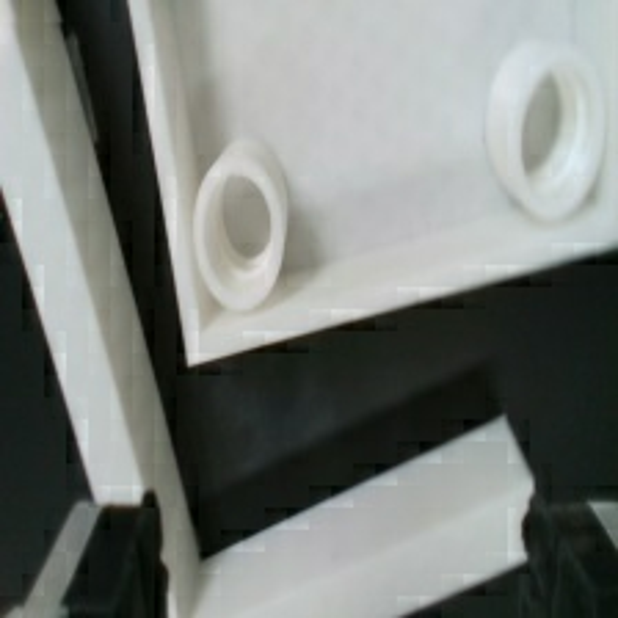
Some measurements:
[request] the depth at the surface at (514, 230)? Reply in plain English.
[reply] Looks like 6.5 inches.
[request] I'd like to know the distance between the surface at (197, 349) and the surface at (6, 478). Reply in plain English.
[reply] Close to 4.8 inches.
[request] please estimate depth for the surface at (533, 324)
Reply in plain English.
[reply] It's roughly 7.6 inches from the lens.
